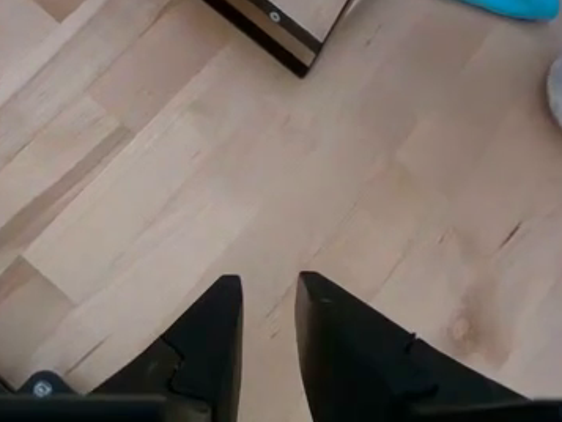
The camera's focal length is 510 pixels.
nearer of pixel <38, 268> and pixel <413, 251>: Pixel <38, 268>.
pixel <373, 229> camera distance: 36 cm.
viewer distance to pixel <57, 44>: 33 cm.
viewer distance to pixel <59, 219>: 31 cm.
pixel <468, 207> z-depth: 38 cm.
pixel <446, 216> depth from viewpoint: 37 cm.
3D distance between pixel <446, 216> and pixel <57, 44>: 29 cm.
